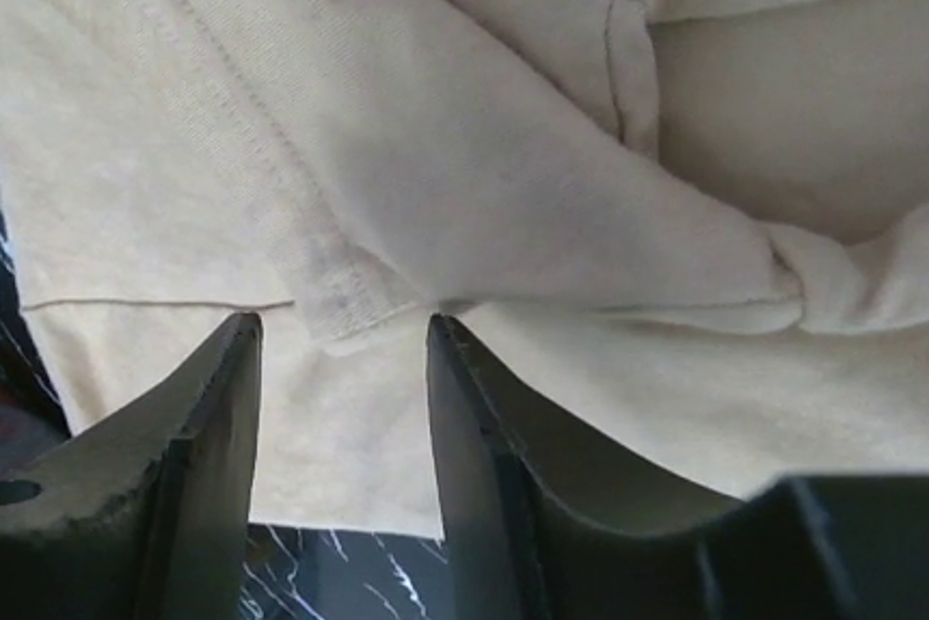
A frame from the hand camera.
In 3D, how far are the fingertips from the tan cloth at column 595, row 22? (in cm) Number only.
6.7
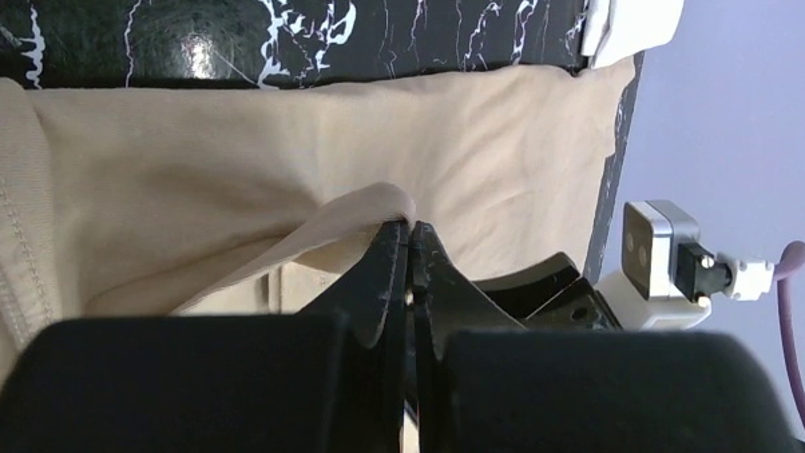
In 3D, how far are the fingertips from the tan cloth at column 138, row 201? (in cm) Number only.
9.5
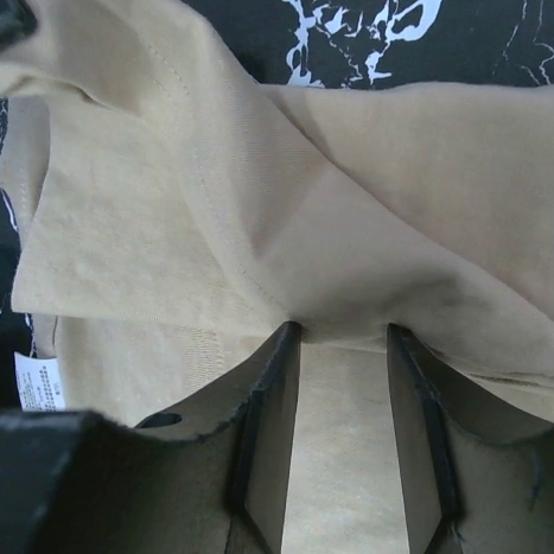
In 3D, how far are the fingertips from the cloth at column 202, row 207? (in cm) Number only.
6.2
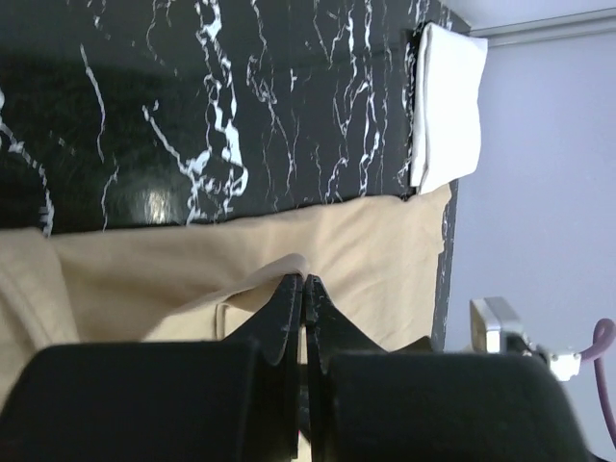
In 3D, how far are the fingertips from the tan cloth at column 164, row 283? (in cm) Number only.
12.2
